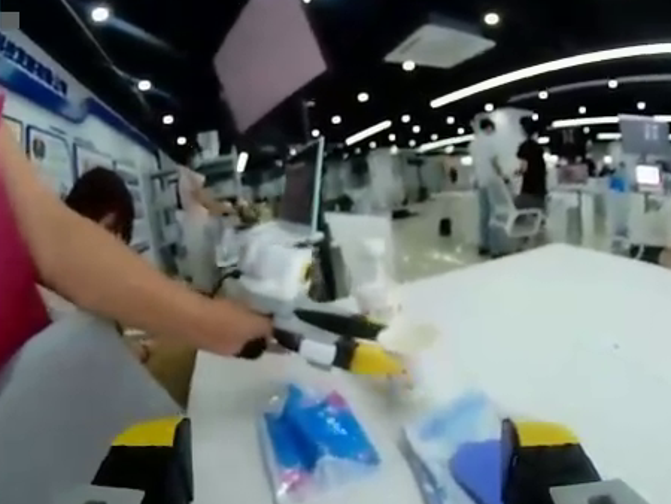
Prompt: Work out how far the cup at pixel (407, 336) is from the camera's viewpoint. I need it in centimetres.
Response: approx. 35.1 cm

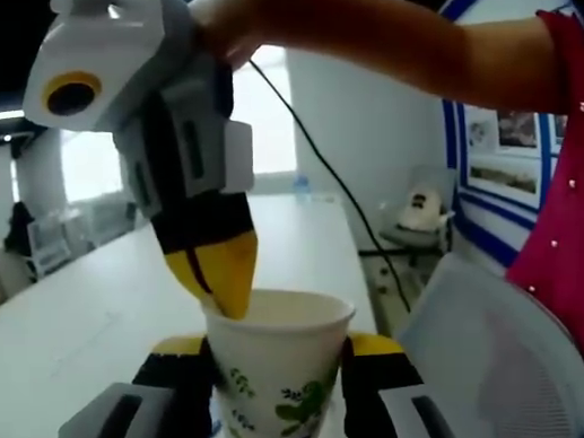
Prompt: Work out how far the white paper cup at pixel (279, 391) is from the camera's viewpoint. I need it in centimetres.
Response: approx. 7.2 cm

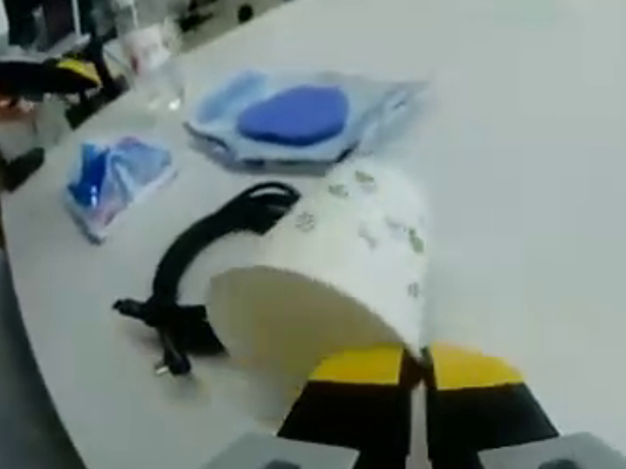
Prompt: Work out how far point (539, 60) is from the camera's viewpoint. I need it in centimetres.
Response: approx. 28.6 cm

